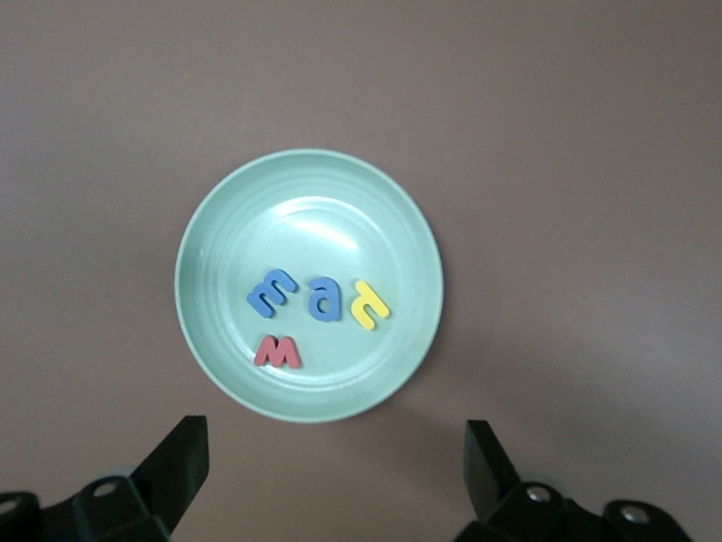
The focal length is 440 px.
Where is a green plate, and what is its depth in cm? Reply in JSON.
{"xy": [327, 213], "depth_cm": 34.0}
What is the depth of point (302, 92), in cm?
34.3
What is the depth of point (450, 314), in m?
0.33
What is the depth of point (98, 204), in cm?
36.5
